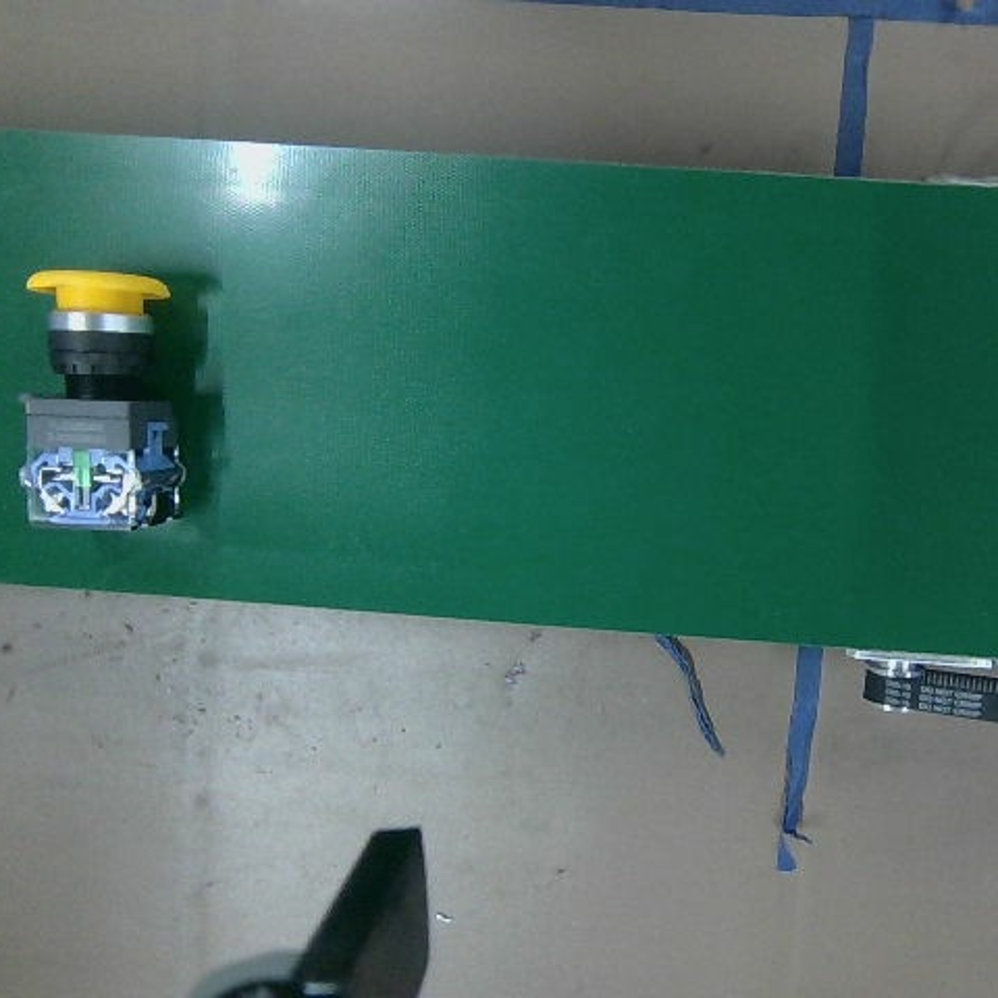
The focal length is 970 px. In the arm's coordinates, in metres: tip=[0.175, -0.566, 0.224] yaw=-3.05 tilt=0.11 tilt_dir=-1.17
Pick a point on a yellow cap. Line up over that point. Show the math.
Yellow cap: at (82, 290)
Where the gripper would land: (693, 636)
Gap right in the picture: about -0.186 m
Gap up in the picture: about 0.125 m
Picture right, in the arm's axes = (cos(yaw), sin(yaw)) = (cos(-3.05), sin(-3.05)) = (-0.996, -0.091)
Picture up, in the arm's axes = (-sin(yaw), cos(yaw)) = (0.091, -0.996)
Move = gap right * picture right + gap up * picture up = -0.186 * (-0.996, -0.091) + 0.125 * (0.091, -0.996) = (0.197, -0.108) m
Target = tip + move = (0.175, -0.566) + (0.197, -0.108) = (0.372, -0.674) m
Length of the move = sqrt(0.197^2 + (-0.108)^2) = 0.225 m
Lined up before moving (within 0.02 m)? 0.225 >= 0.02, so no
